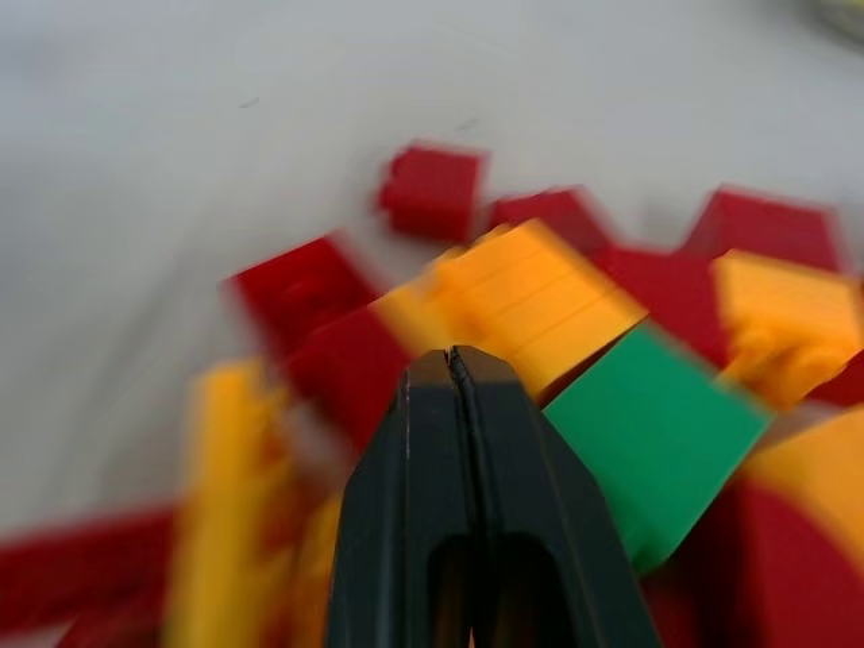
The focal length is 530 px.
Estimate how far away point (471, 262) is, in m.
0.127
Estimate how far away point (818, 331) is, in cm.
11.9
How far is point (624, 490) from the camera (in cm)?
9.0
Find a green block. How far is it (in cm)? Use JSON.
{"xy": [656, 429], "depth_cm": 9.7}
